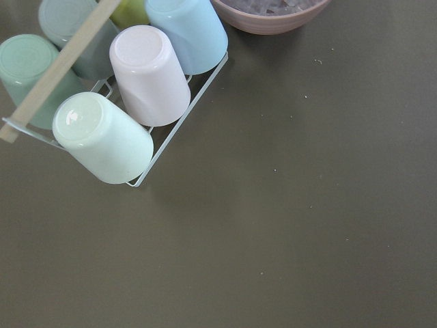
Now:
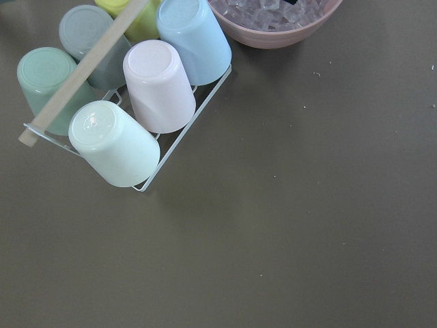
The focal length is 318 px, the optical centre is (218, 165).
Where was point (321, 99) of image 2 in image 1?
[323, 88]
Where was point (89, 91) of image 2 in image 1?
[75, 82]
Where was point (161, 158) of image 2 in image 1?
[155, 153]
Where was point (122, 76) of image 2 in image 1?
[110, 65]
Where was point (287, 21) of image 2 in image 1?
[286, 5]
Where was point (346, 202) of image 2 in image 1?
[349, 196]
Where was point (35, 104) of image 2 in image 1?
[17, 96]
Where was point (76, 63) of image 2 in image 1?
[59, 52]
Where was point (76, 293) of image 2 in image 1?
[68, 294]
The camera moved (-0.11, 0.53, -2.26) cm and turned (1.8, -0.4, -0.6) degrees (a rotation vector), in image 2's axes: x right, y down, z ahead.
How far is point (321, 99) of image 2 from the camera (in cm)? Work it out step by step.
In image 1: (323, 88)
Lens distortion: small
Corrected for the turn = (323, 88) rotated by (-1.8, 0.4, 0.6) degrees = (325, 99)
Shift in x = 325 - 321 = 4 px, too small to triangulate
Estimated depth ≈ 46.8 cm
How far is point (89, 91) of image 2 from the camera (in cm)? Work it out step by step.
In image 1: (75, 82)
Lens distortion: small
Corrected for the turn = (75, 82) rotated by (-1.8, 0.4, 0.6) degrees = (80, 91)
Shift in x = 80 - 89 = -9 px, too small to triangulate
Estimated depth ≈ 37.6 cm
